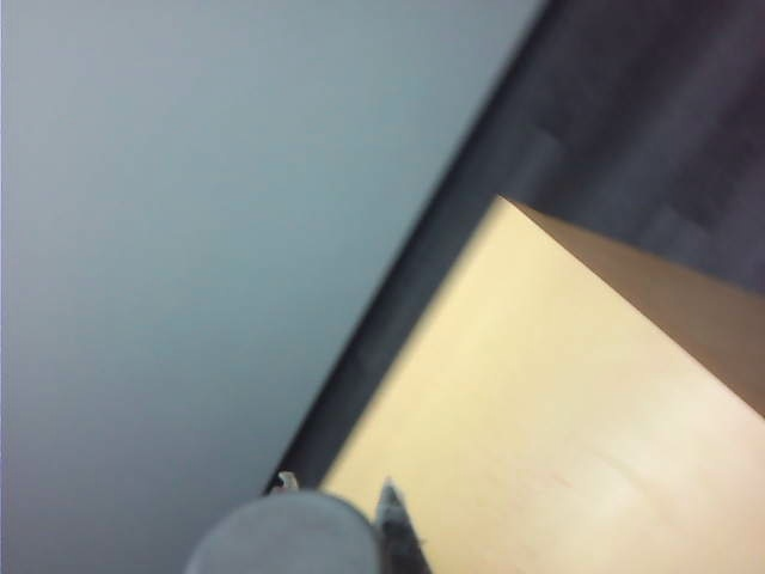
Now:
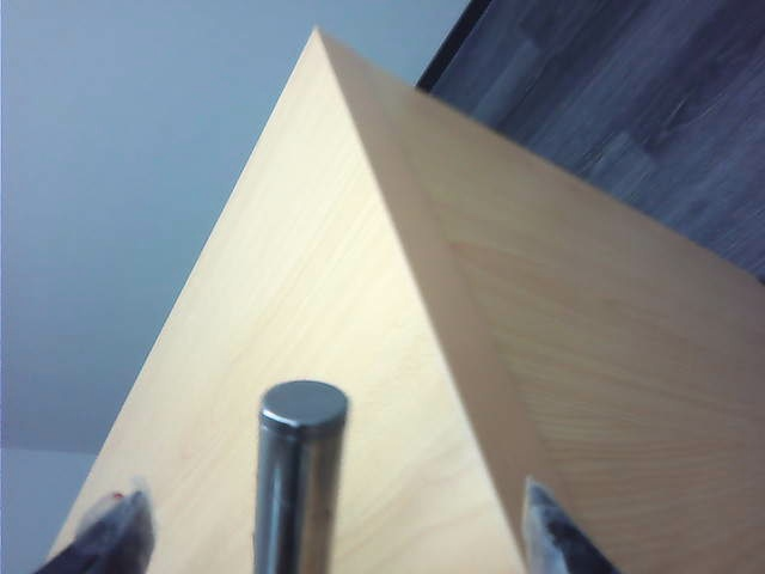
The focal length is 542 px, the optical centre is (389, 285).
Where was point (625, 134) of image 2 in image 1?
[667, 207]
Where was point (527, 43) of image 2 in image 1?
[545, 138]
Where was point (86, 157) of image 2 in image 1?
[141, 300]
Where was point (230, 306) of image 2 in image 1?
[466, 468]
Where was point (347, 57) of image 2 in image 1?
[549, 224]
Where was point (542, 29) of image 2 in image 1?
[557, 124]
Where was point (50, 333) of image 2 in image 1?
[102, 479]
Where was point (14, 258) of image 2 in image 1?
[69, 409]
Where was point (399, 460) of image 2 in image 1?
out of view
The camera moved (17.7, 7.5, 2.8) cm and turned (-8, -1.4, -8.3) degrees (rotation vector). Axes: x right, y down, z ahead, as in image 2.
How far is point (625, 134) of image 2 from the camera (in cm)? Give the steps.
Match in image 1: (667, 207)
Lens distortion: small
With the camera's turn undone = (667, 207) rotated by (8, 1.4, 8.3) degrees = (706, 171)
Disparity in x = 706 - 625 = 81 px
Pixels from centre = 706 - 389 = 317 px
Depth = (focal length * move right - pixels from centre * move ahead) / disparity = (542 * 17.7 - 317 * 2.8) / 81 = (9593.4 - 887.6) / 81 = 8705.8 / 81 = 107.5 cm
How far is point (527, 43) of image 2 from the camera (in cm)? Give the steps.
Match in image 1: (545, 138)
Lens distortion: small
With the camera's turn undone = (545, 138) rotated by (8, 1.4, 8.3) degrees = (594, 79)
Disparity in x = 594 - 527 = 67 px
Pixels from centre = 594 - 389 = 205 px
Depth = (focal length * move right - pixels from centre * move ahead) / disparity = (542 * 17.7 - 205 * 2.8) / 67 = (9593.4 - 574) / 67 = 9019.4 / 67 = 134.6 cm
